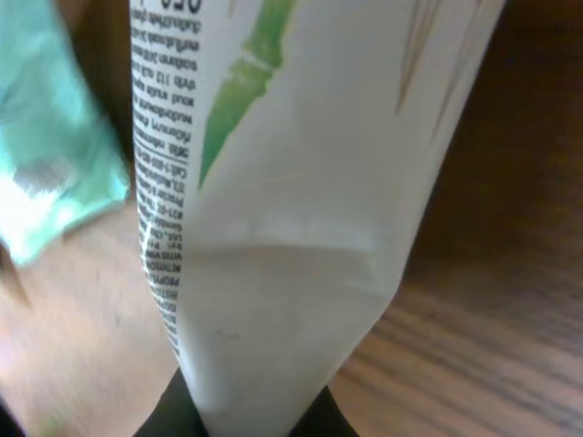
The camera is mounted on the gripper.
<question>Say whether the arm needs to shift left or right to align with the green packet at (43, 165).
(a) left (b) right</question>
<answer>(a)</answer>
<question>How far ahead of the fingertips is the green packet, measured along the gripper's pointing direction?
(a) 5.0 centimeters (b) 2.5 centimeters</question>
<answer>(a)</answer>
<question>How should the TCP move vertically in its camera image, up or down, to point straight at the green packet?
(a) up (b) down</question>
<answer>(a)</answer>
